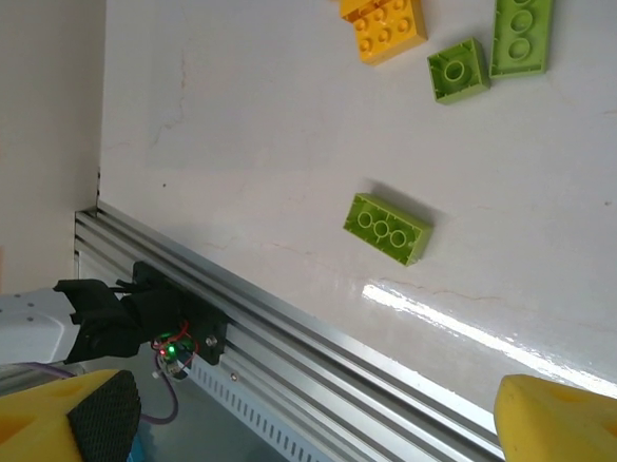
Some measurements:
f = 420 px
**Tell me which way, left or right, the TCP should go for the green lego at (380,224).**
right

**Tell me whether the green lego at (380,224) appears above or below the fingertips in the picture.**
Above.

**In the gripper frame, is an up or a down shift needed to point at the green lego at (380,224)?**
Down.

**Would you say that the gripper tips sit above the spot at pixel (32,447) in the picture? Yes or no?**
Yes.

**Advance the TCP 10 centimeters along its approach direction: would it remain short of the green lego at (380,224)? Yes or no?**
Yes.

